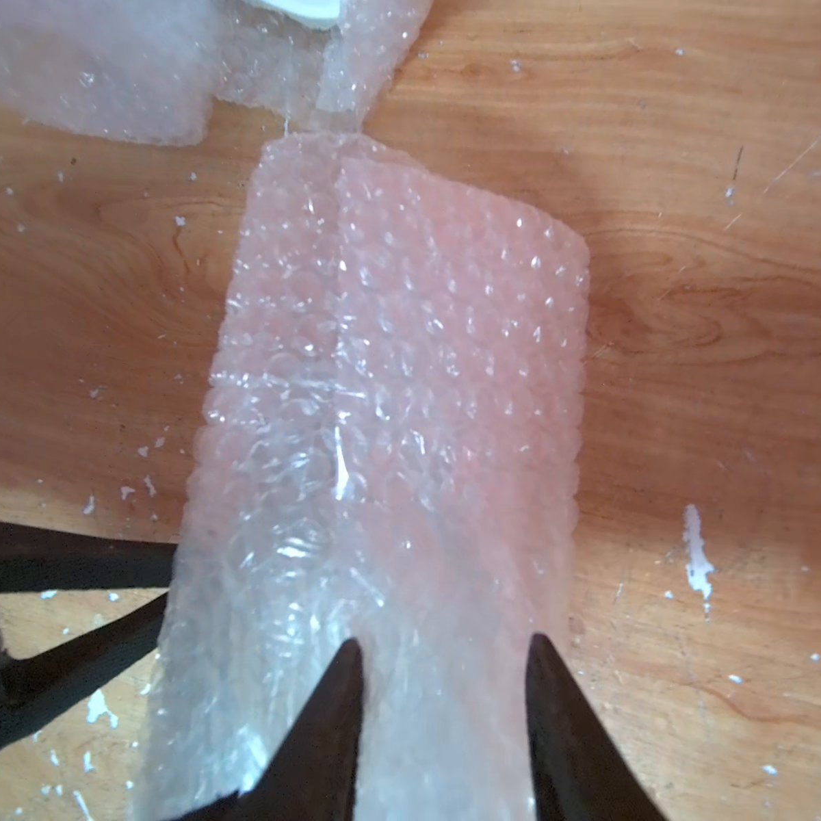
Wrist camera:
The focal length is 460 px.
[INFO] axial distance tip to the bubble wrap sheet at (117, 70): 121 mm
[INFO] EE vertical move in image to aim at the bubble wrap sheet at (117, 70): up
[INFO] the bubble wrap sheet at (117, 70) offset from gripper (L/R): left: 113 mm
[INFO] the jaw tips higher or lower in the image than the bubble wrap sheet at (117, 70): lower
